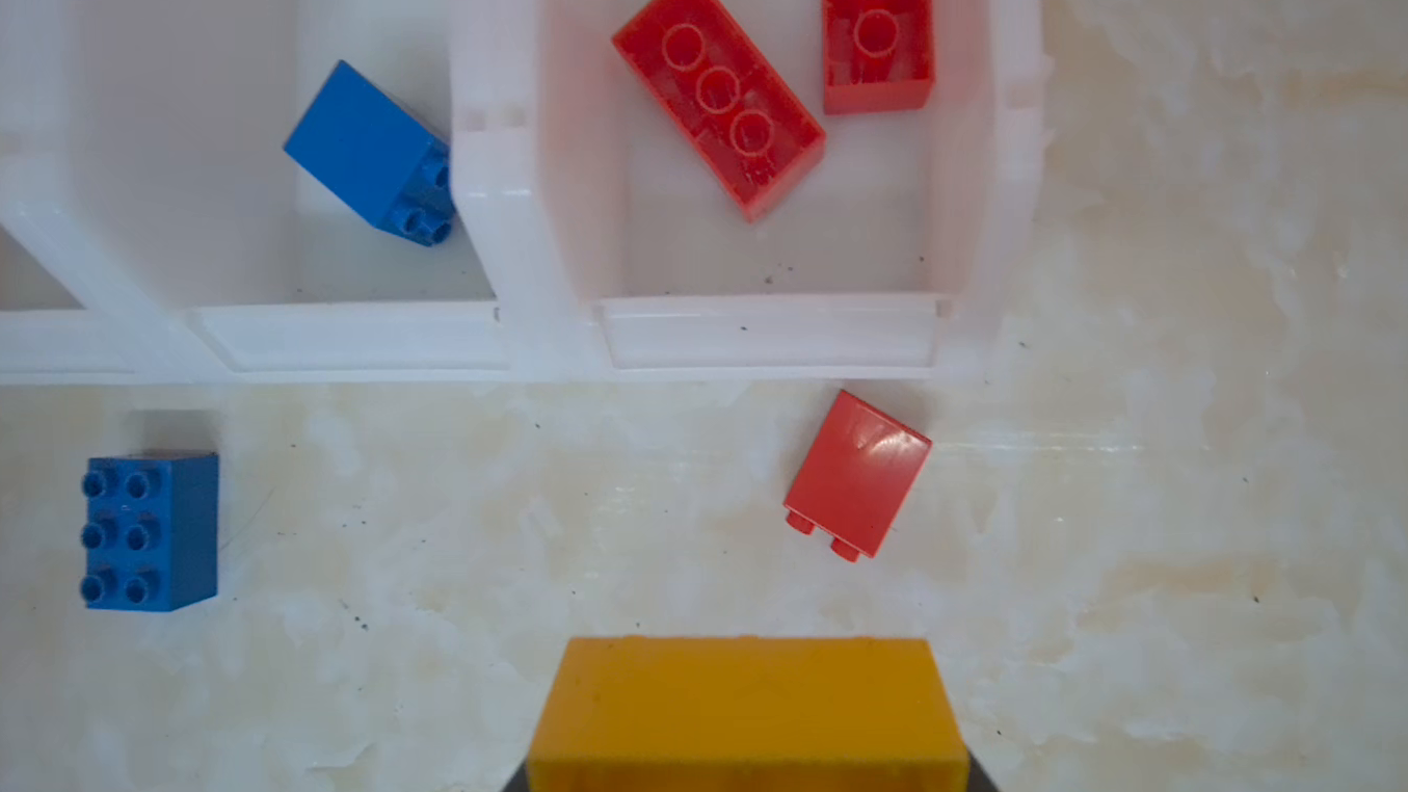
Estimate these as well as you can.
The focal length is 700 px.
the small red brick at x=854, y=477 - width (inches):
1.2
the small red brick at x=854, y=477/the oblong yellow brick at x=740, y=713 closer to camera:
oblong yellow brick
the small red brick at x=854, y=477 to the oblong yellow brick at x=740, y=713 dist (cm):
14.0
